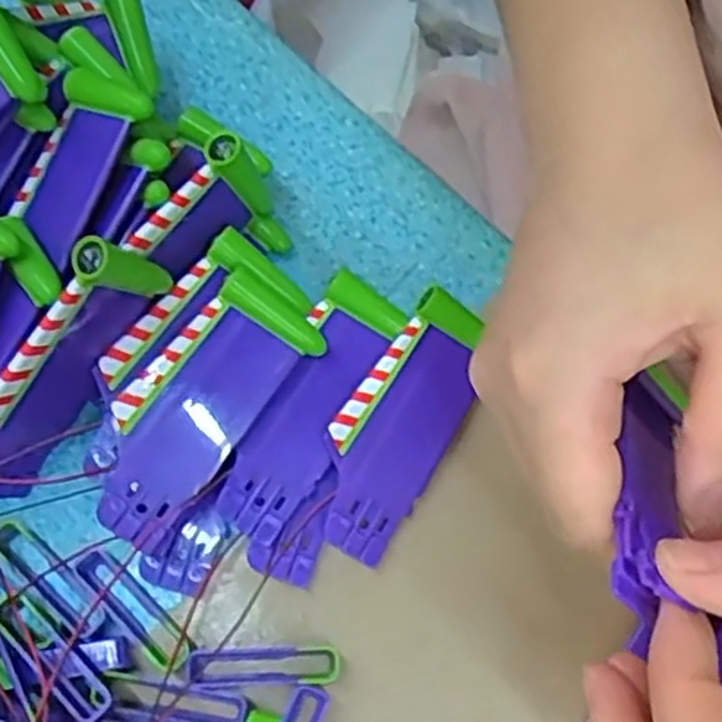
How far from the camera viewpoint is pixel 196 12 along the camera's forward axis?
355mm

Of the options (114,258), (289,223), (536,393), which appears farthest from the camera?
(289,223)

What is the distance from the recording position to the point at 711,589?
0.614ft

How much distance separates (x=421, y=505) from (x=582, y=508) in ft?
0.306

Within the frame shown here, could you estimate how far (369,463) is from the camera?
28.8cm

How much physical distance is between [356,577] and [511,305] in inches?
4.72

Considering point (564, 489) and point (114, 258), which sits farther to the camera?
point (114, 258)

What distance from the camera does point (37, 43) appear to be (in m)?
0.306

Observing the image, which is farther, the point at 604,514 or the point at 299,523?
the point at 299,523

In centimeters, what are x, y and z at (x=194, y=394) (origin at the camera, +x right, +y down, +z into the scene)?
(-5.3, 1.1, 28.4)

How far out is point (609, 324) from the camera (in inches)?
7.84

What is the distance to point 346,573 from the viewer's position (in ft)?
0.940

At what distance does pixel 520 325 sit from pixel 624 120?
2.40 inches

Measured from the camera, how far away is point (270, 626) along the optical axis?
28.1 centimetres

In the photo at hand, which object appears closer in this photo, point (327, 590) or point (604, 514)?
point (604, 514)

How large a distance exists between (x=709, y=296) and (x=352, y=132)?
0.181m

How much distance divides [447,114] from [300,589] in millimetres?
324

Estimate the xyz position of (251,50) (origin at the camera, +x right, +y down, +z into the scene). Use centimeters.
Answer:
(-4.1, -11.7, 35.0)

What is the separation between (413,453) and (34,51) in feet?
0.596

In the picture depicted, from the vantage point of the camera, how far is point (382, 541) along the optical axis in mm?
289

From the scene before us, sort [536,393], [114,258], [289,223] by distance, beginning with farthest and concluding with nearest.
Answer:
[289,223] → [114,258] → [536,393]

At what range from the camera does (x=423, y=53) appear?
819mm

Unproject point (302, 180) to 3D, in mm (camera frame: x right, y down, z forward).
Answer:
(-21, -66, 334)
